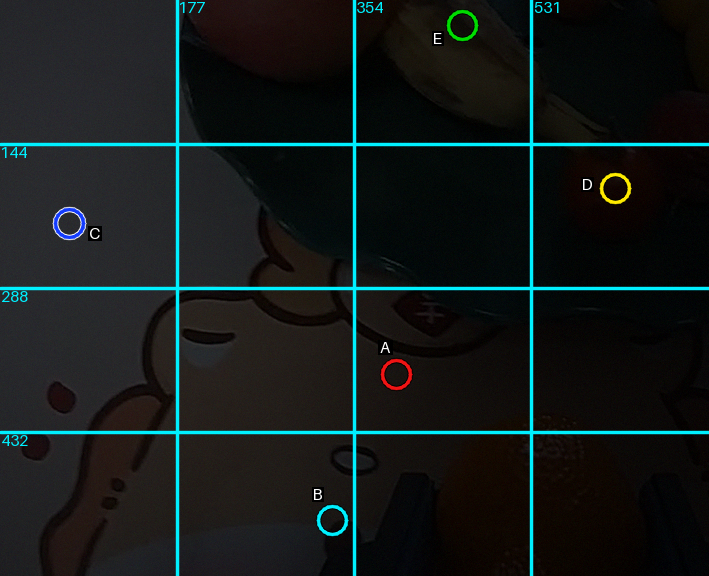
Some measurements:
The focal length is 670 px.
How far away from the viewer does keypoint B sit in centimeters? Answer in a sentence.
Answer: The depth of keypoint B is 14.8 centimeters.
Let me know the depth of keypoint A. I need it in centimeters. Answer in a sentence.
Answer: Along the camera's viewing axis, keypoint A is 16.6 centimeters out.
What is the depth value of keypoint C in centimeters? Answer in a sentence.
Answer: Along the camera's viewing axis, keypoint C is 19.2 centimeters out.
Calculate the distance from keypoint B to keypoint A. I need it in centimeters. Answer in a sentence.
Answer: In the real scene, keypoint B and keypoint A are separated by 4.0 centimeters, point to point.
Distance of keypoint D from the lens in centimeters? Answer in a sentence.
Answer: The range from the camera to keypoint D is 16.1 centimeters.
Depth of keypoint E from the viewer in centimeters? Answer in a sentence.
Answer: From the viewpoint of this photo, keypoint E is 17.6 centimeters away.
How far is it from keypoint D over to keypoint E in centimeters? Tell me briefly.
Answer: Straight-line distance, keypoint D to keypoint E: 6.3 centimeters.
